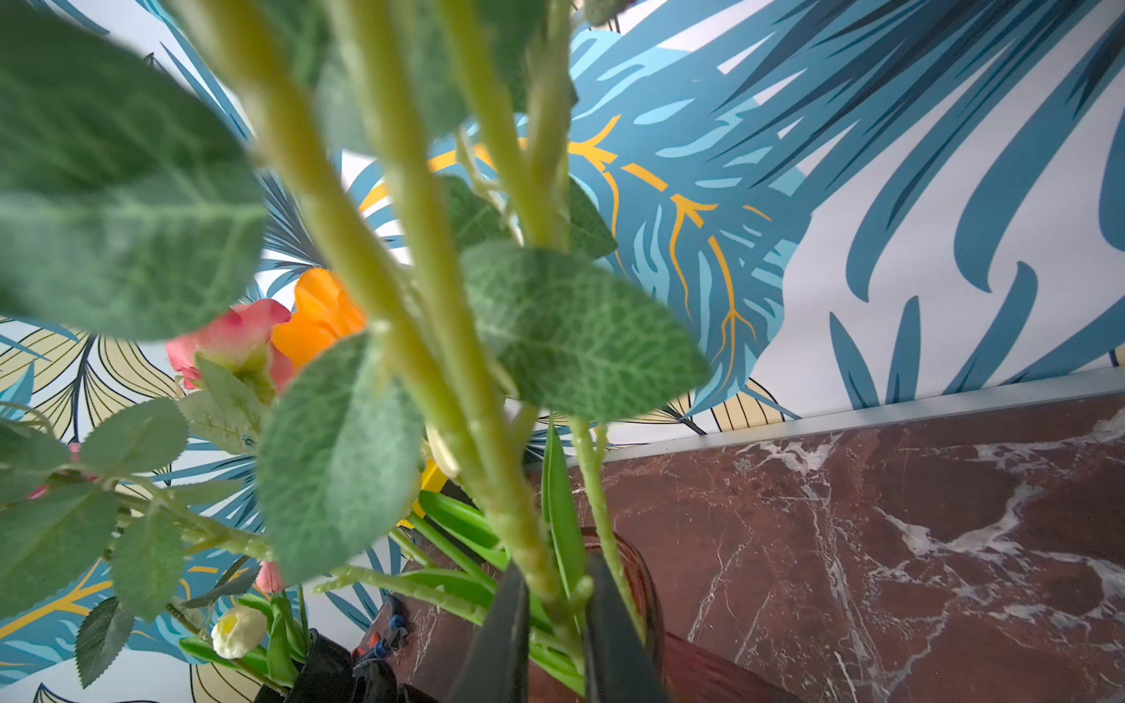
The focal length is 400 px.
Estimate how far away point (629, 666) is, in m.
0.062
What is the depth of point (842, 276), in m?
0.329
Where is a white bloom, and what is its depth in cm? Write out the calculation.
Location: (240, 628)
Edges: (222, 616), (254, 648)
Size in the image = sqrt((254 - 222)^2 + (648 - 616)^2) = 45 px
Physical size ≈ 3.7 cm
Distance from the camera = focal length * physical size / size in the image = 400 * 3.7 / 45 = 32.9 cm
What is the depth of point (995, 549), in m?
0.254
